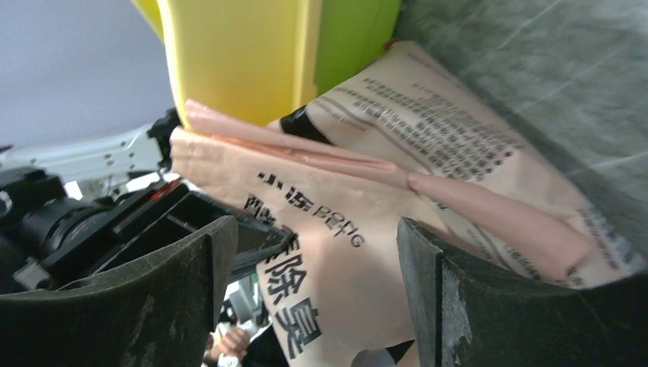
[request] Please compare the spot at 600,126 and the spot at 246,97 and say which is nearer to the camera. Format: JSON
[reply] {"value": "spot at 600,126"}
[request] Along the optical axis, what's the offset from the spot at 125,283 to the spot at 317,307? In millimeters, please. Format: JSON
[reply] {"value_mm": 80}
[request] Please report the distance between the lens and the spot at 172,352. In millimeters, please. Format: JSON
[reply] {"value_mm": 92}
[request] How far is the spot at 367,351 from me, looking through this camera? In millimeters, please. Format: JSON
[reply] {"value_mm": 145}
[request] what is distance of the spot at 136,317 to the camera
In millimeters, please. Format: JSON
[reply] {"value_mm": 74}
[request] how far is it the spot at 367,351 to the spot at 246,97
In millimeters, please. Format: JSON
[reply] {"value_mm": 145}
